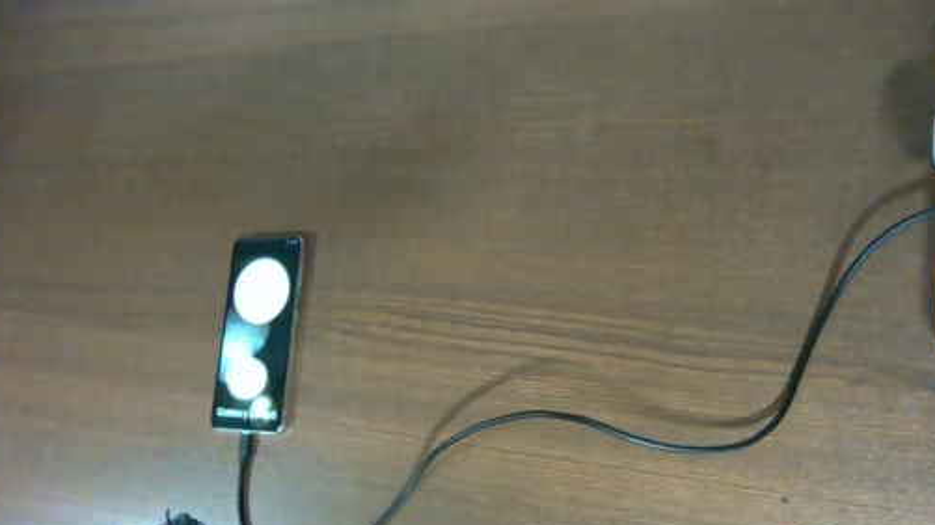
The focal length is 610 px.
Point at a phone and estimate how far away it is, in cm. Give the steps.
Pixel: (256, 369)
Endpoints: (248, 430), (272, 234)
Size in the image = sqrt((272 - 248)**2 + (430 - 234)**2) = 197 px
True size ~ 16.7 cm
Depth = focal length * true size / size in the image = 610 * 16.7 / 197 = 51.7 cm
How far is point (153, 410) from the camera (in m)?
0.53
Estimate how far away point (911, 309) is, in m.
0.37
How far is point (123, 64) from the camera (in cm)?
62.6
